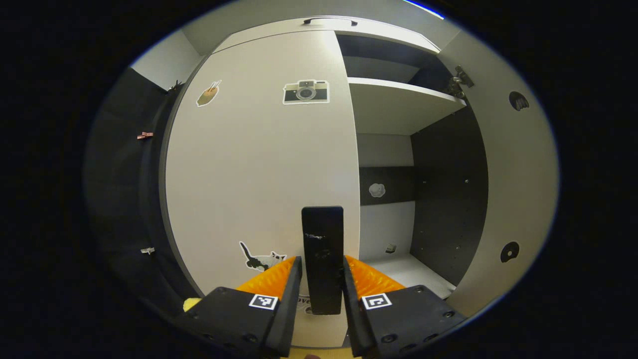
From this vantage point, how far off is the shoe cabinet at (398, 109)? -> I'd estimate 26.4 centimeters.
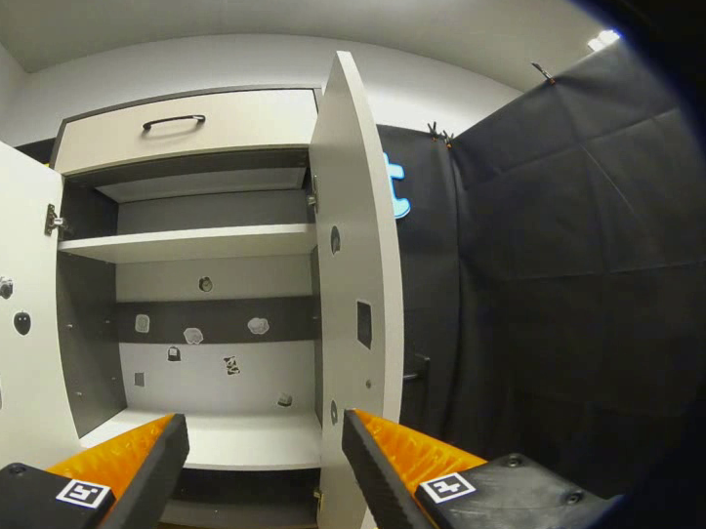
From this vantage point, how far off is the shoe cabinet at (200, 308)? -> I'd estimate 64.7 centimeters.
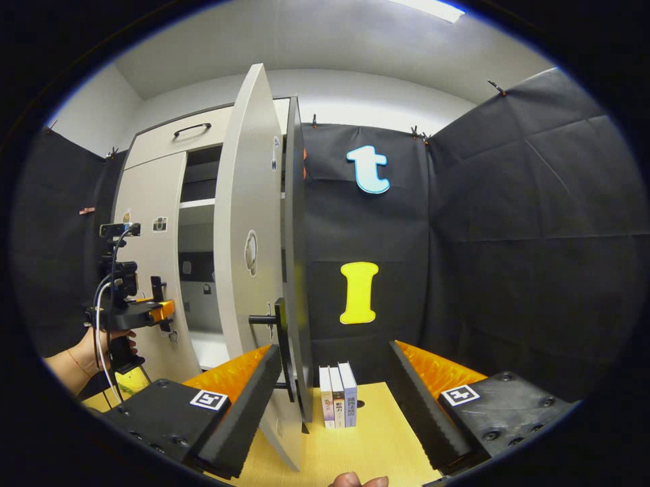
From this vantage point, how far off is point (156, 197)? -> I'd estimate 35.9 centimeters.
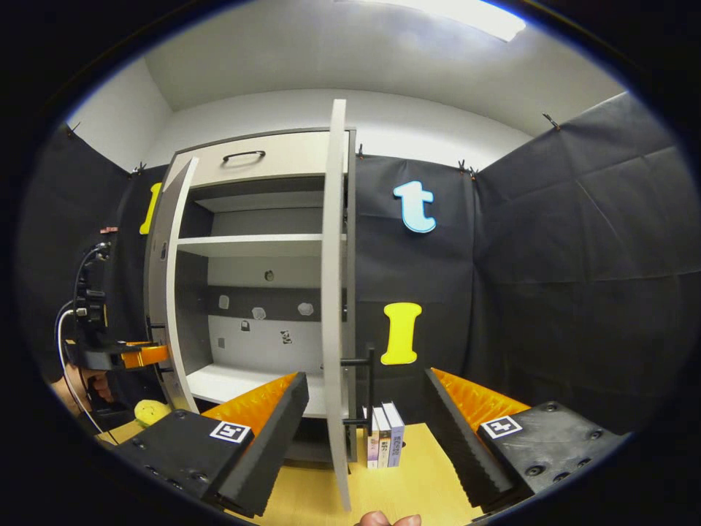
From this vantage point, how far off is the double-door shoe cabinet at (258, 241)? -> I'd estimate 47.3 centimeters.
